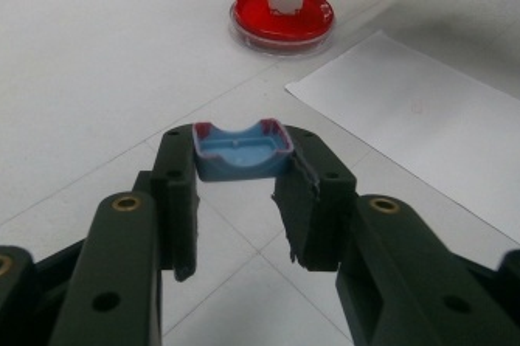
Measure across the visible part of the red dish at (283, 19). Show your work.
True span ~ 7.0 cm
Opposite edges: (236, 24), (331, 24)
Apparent span = 331 - 236 = 95 px
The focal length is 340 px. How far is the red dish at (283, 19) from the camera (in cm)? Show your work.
Distance = focal length * true span / apparent span = 340 * 7.0 / 95 = 25.1 cm
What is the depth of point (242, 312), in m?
0.14
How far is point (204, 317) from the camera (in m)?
0.14
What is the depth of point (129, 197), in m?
0.08
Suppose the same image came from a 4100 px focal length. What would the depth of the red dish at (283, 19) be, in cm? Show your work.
Distance = focal length * true span / apparent span = 4100 * 7.0 / 95 = 302.1 cm
